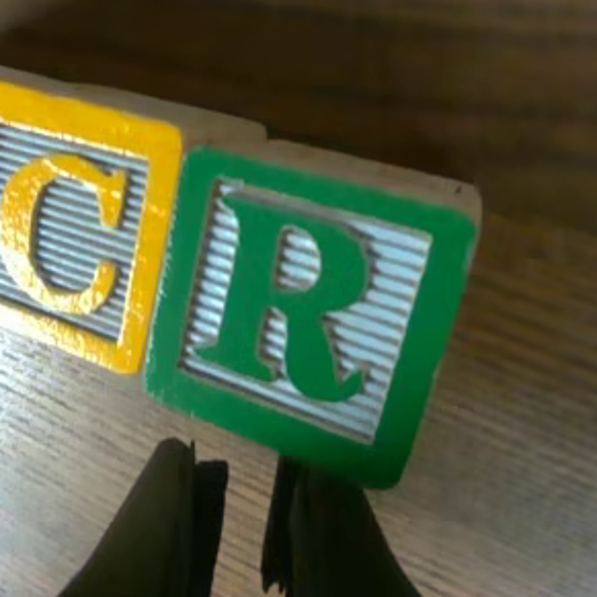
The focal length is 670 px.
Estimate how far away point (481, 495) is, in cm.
9.5
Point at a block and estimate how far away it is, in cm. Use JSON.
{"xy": [323, 236], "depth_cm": 6.7}
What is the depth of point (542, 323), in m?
0.088
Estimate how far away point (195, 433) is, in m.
0.111
